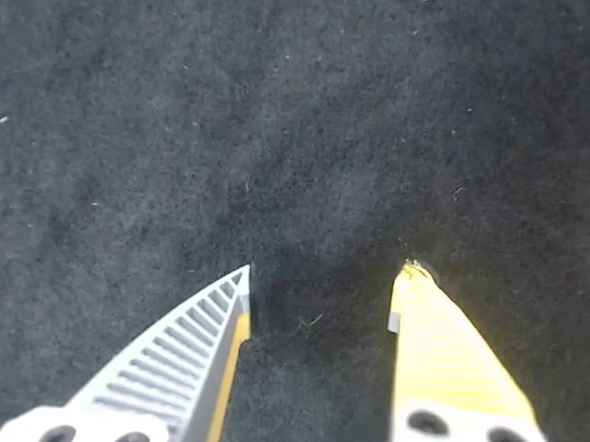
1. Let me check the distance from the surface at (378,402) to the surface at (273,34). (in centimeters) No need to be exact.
Approximately 11 cm.
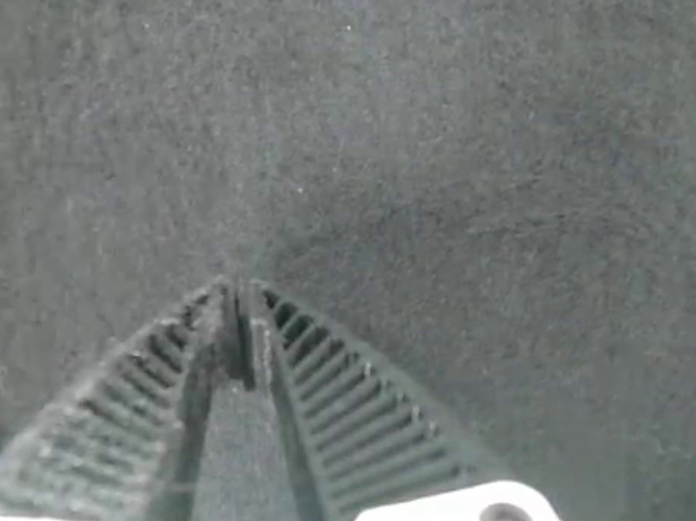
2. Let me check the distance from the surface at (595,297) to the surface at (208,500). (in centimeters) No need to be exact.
Approximately 9 cm.
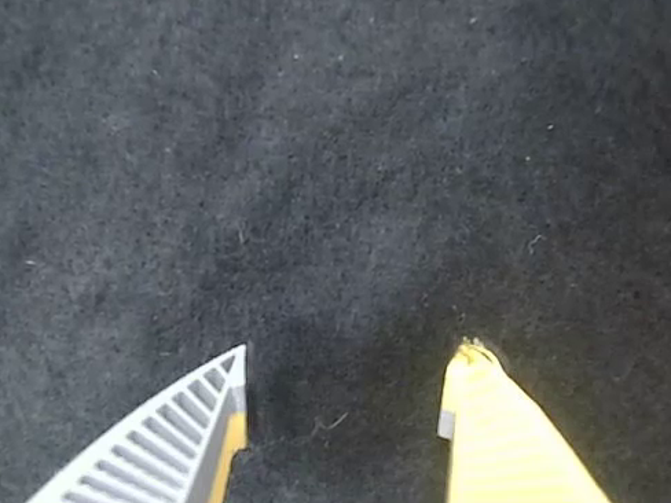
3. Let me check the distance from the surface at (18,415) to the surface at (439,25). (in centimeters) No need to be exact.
Approximately 12 cm.
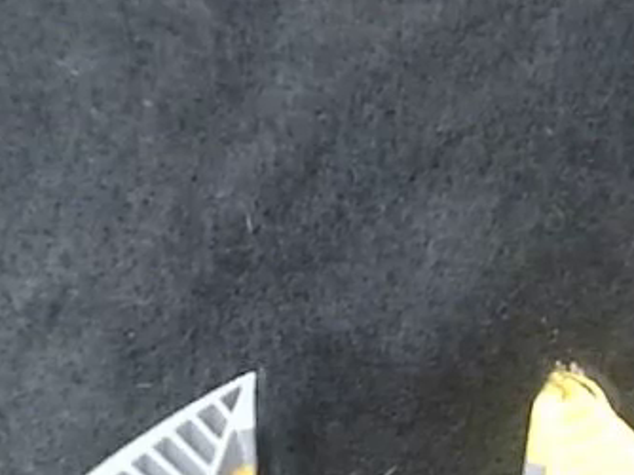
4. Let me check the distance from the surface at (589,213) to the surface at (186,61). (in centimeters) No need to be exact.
Approximately 6 cm.
